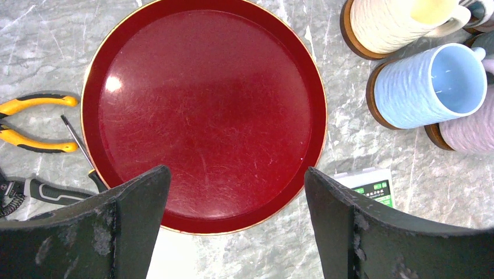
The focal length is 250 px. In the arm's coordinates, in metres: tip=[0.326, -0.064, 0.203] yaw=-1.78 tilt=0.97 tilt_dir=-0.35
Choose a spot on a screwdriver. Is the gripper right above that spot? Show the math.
Screwdriver: at (93, 175)
Where the gripper would land: (213, 162)
Gap right in the image ≈ -0.140 m
Gap up in the image ≈ -0.015 m
Image right, in the arm's axes = (cos(yaw), sin(yaw)) = (cos(-1.78), sin(-1.78)) = (-0.208, -0.978)
Image up, in the arm's axes = (-sin(yaw), cos(yaw)) = (0.978, -0.208)
Move = gap right × image right + gap up × image up = -0.140 × (-0.208, -0.978) + (-0.015) × (0.978, -0.208) = (0.014, 0.140) m
New position = tip + move = (0.326, -0.064) + (0.014, 0.140) = (0.340, 0.076) m
Length of the move = √(0.014² + 0.140²) = 0.141 m
Lined up (within 0.02 m)? 0.141 ≥ 0.02, so no
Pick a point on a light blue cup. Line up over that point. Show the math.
Light blue cup: at (447, 86)
Where the gripper would land: (213, 162)
Gap right in the image ≈ 0.314 m
Gap up in the image ≈ 0.110 m
Image right, in the arm's axes = (cos(yaw), sin(yaw)) = (cos(-1.78), sin(-1.78)) = (-0.208, -0.978)
Image up, in the arm's axes = (-sin(yaw), cos(yaw)) = (0.978, -0.208)
Move = gap right × image right + gap up × image up = 0.314 × (-0.208, -0.978) + 0.110 × (0.978, -0.208) = (0.042, -0.330) m
New position = tip + move = (0.326, -0.064) + (0.042, -0.330) = (0.368, -0.394) m
Length of the move = √(0.042² + (-0.330)²) = 0.333 m
Lined up before the move (within 0.02 m)? 0.333 ≥ 0.02, so no
